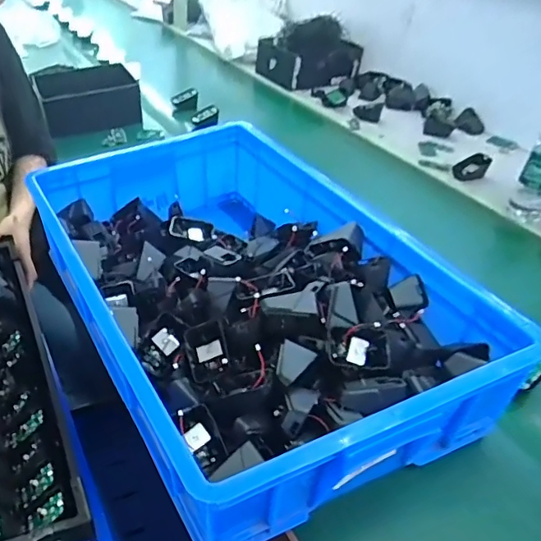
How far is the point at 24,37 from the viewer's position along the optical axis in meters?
1.92

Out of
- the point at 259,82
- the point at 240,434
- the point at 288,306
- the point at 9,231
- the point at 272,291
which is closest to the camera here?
the point at 240,434

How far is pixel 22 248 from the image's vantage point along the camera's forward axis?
0.95 m

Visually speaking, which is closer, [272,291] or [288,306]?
[288,306]

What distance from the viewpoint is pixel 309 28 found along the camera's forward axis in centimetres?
163.8

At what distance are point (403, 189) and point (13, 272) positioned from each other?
916mm

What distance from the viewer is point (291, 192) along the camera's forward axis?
0.88 m

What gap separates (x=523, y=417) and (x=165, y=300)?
47.4 cm

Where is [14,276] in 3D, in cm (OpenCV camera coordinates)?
(-45.5, 1.1, 87.1)

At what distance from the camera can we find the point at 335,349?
56.4cm

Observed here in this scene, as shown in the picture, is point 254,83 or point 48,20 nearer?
point 254,83

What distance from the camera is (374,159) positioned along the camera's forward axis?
140.9 cm

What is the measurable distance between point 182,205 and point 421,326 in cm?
52.2

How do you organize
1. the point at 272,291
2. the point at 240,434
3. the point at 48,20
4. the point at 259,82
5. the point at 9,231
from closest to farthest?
the point at 240,434 → the point at 272,291 → the point at 9,231 → the point at 259,82 → the point at 48,20

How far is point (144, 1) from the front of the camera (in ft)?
8.58

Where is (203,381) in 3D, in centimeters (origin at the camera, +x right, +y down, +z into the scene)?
(-7.3, 12.0, 53.5)

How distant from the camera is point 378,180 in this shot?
1.44 meters

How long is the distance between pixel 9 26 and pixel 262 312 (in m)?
1.92

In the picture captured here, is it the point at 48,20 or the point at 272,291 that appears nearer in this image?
the point at 272,291

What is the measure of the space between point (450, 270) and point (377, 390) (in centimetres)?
19.7

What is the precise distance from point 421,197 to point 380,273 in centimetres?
69.6

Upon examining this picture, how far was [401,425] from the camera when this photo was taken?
0.47 meters

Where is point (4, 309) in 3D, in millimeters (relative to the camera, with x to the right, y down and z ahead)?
(-422, 62, 766)
